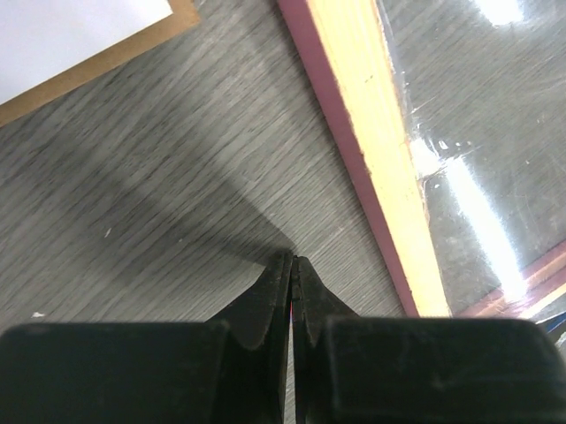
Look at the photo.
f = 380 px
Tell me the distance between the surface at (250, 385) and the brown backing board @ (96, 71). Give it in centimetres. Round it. 7 cm.
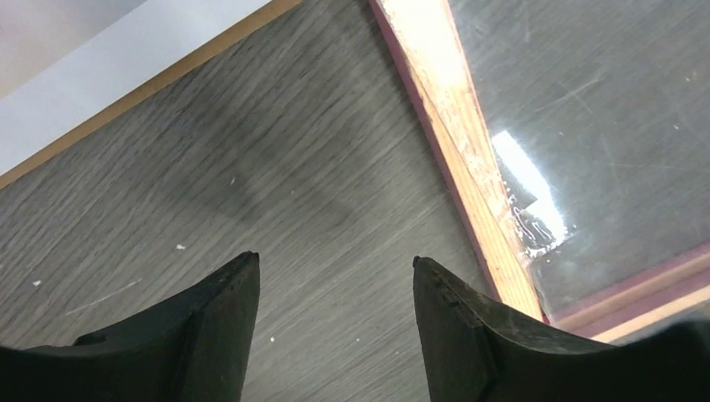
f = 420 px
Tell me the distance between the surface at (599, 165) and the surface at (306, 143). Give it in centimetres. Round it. 13 cm.
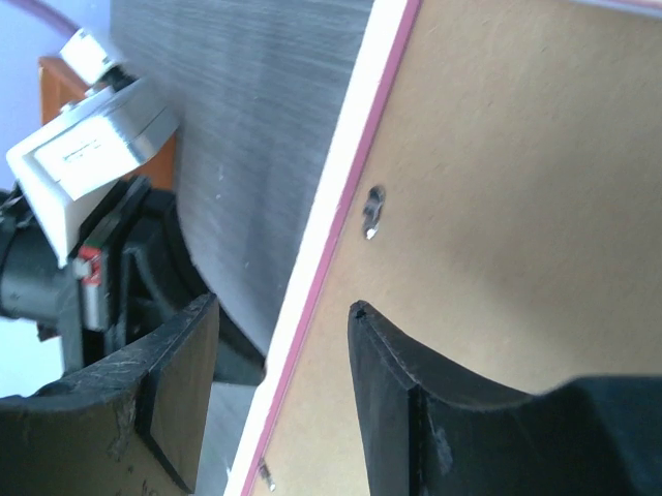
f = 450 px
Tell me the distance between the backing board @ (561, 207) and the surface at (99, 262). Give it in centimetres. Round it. 17 cm.
